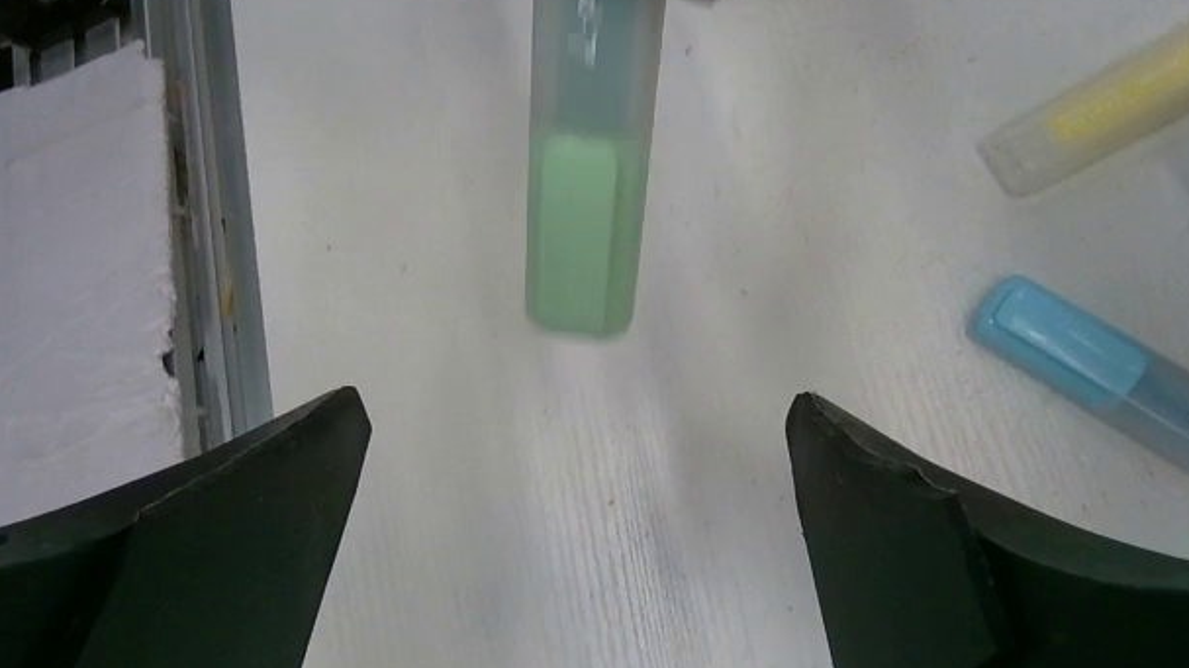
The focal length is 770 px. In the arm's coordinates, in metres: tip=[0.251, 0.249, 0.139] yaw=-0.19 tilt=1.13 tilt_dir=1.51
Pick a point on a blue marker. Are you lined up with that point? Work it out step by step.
Blue marker: pixel (1148, 398)
Where the gripper would land if lowered straight down: (679, 451)
Gap right in the image ≈ 0.137 m
Gap up in the image ≈ 0.012 m
Image right, in the arm's axes = (cos(yaw), sin(yaw)) = (cos(-0.19), sin(-0.19)) = (0.982, -0.189)
Image up, in the arm's axes = (-sin(yaw), cos(yaw)) = (0.189, 0.982)
Move = gap right × image right + gap up × image up = 0.137 × (0.982, -0.189) + 0.012 × (0.189, 0.982) = (0.137, -0.014) m
Target = tip + move = (0.251, 0.249) + (0.137, -0.014) = (0.388, 0.235) m
Length of the move = √(0.137² + (-0.014)²) = 0.138 m
Lined up (within 0.02 m)? 0.138 ≥ 0.02, so no
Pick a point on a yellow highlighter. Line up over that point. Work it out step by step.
Yellow highlighter: pixel (1184, 69)
Where the gripper would land if lowered straight down: (679, 451)
Gap right in the image ≈ 0.157 m
Gap up in the image ≈ 0.109 m
Image right, in the arm's axes = (cos(yaw), sin(yaw)) = (cos(-0.19), sin(-0.19)) = (0.982, -0.189)
Image up, in the arm's axes = (-sin(yaw), cos(yaw)) = (0.189, 0.982)
Move = gap right × image right + gap up × image up = 0.157 × (0.982, -0.189) + 0.109 × (0.189, 0.982) = (0.175, 0.077) m
Target = tip + move = (0.251, 0.249) + (0.175, 0.077) = (0.426, 0.326) m
Length of the move = √(0.175² + 0.077²) = 0.191 m
Lined up before the move (within 0.02 m)? 0.191 ≥ 0.02, so no
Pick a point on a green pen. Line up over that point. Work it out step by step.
Green pen: pixel (596, 2)
Where the gripper would land if lowered straight down: (679, 451)
Gap right in the image ≈ 0.013 m, after correcting for the viewing angle (in raw pixels, the point is left of the landing spot)
Gap up in the image ≈ 0.063 m
Image right, in the arm's axes = (cos(yaw), sin(yaw)) = (cos(-0.19), sin(-0.19)) = (0.982, -0.189)
Image up, in the arm's axes = (-sin(yaw), cos(yaw)) = (0.189, 0.982)
Move = gap right × image right + gap up × image up = 0.013 × (0.982, -0.189) + 0.063 × (0.189, 0.982) = (0.025, 0.059) m
Target = tip + move = (0.251, 0.249) + (0.025, 0.059) = (0.276, 0.308) m
Length of the move = √(0.025² + 0.059²) = 0.064 m
Lined up before the move (within 0.02 m)? 0.064 ≥ 0.02, so no
